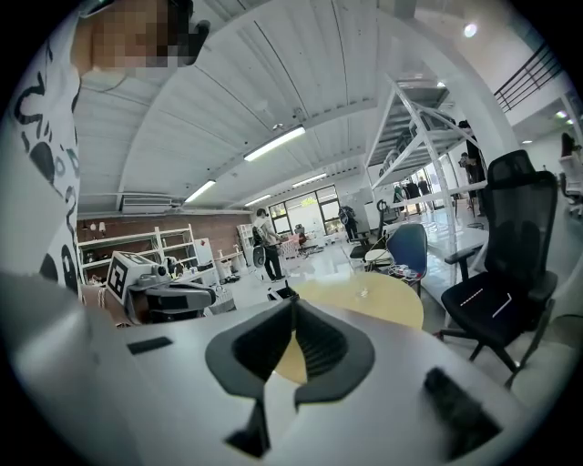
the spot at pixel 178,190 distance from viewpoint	3.13 metres
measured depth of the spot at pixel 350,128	2.60 metres
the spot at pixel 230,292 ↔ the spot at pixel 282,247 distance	1.82 metres
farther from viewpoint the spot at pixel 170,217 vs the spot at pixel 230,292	The spot at pixel 170,217
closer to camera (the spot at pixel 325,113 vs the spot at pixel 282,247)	The spot at pixel 325,113
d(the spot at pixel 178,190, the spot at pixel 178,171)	1.00 metres
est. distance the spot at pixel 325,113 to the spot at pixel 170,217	5.18 metres
